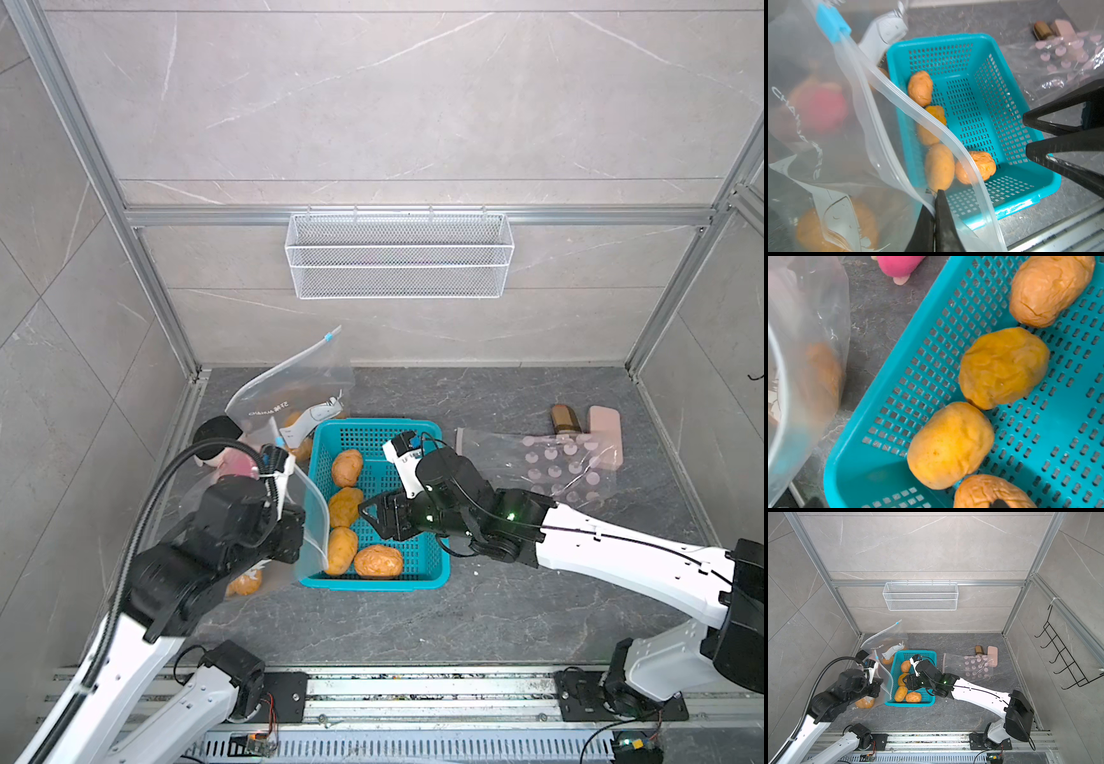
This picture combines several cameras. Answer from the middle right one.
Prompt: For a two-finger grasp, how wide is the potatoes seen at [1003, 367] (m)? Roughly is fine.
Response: ~0.08 m

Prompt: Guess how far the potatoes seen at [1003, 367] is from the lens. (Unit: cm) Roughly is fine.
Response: ~25 cm

